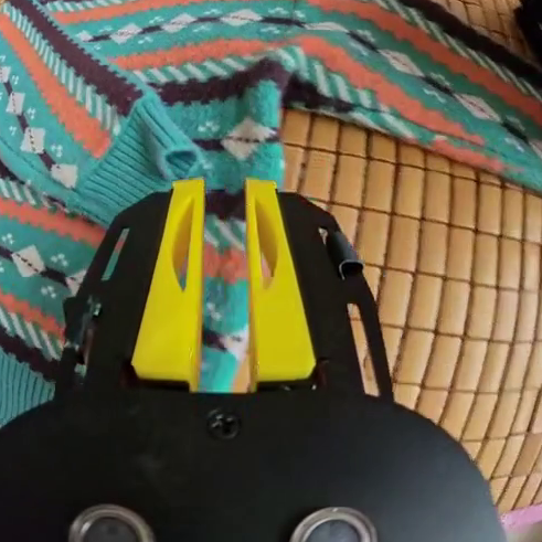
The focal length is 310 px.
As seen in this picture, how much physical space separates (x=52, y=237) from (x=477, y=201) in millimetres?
402

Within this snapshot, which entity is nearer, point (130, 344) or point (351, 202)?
point (130, 344)

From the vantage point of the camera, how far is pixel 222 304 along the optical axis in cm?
22.3

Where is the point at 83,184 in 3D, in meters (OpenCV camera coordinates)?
(-0.170, -0.070, 0.239)

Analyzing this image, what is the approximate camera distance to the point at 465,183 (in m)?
0.246

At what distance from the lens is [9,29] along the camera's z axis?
26.8cm

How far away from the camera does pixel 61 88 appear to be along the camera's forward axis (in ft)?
0.848

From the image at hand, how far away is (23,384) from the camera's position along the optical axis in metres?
0.240

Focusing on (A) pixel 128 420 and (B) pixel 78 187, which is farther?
(B) pixel 78 187

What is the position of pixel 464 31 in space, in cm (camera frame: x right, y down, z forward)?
(24.1, -25.0, 25.0)

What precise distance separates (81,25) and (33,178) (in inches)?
9.75

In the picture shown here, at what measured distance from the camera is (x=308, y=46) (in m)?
0.231

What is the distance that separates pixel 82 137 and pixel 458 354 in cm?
39.9

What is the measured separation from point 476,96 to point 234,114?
0.811ft

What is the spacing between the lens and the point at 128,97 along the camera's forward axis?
0.238m

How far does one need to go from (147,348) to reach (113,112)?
0.273m

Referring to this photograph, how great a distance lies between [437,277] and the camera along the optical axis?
0.244 metres

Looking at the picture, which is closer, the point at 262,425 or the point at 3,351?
the point at 262,425

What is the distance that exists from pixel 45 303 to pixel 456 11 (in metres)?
0.570

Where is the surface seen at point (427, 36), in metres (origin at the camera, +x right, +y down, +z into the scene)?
(0.185, -0.235, 0.251)

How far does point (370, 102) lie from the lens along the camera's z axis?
239 mm
